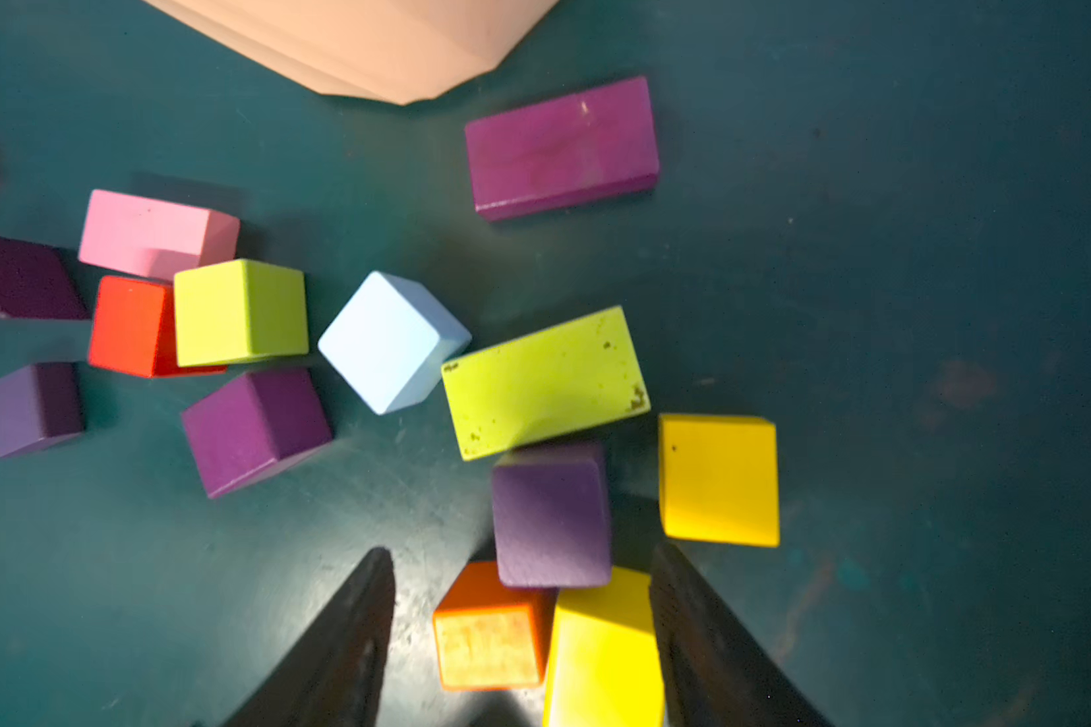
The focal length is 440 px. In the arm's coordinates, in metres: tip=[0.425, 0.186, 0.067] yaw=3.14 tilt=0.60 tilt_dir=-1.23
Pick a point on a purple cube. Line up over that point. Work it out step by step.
Purple cube: at (549, 488)
Spot straight below the gripper: (534, 538)
Offset right in the image ≈ 0.004 m
Offset up in the image ≈ 0.013 m
Image right, in the arm's axes = (cos(yaw), sin(yaw)) = (cos(3.14), sin(3.14)) = (-1.000, 0.002)
Image up, in the arm's axes = (-sin(yaw), cos(yaw)) = (-0.002, -1.000)
Move = offset right × image right + offset up × image up = 0.004 × (-1.000, 0.002) + 0.013 × (-0.002, -1.000) = (-0.004, -0.013) m
New position = tip + move = (0.425, 0.186) + (-0.004, -0.013) = (0.421, 0.173) m
Length of the move = √((-0.004)² + (-0.013)²) = 0.014 m
Lined up already (within 0.02 m)? 0.014 < 0.02, so yes
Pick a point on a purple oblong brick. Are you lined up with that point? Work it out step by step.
Purple oblong brick: at (571, 150)
Spot straight below the gripper: (534, 538)
Offset right in the image ≈ 0.010 m
Offset up in the image ≈ 0.104 m
Image right, in the arm's axes = (cos(yaw), sin(yaw)) = (cos(3.14), sin(3.14)) = (-1.000, 0.002)
Image up, in the arm's axes = (-sin(yaw), cos(yaw)) = (-0.002, -1.000)
Move = offset right × image right + offset up × image up = 0.010 × (-1.000, 0.002) + 0.104 × (-0.002, -1.000) = (-0.010, -0.104) m
New position = tip + move = (0.425, 0.186) + (-0.010, -0.104) = (0.415, 0.082) m
Length of the move = √((-0.010)² + (-0.104)²) = 0.104 m
Lined up (within 0.02 m)? 0.104 ≥ 0.02, so no
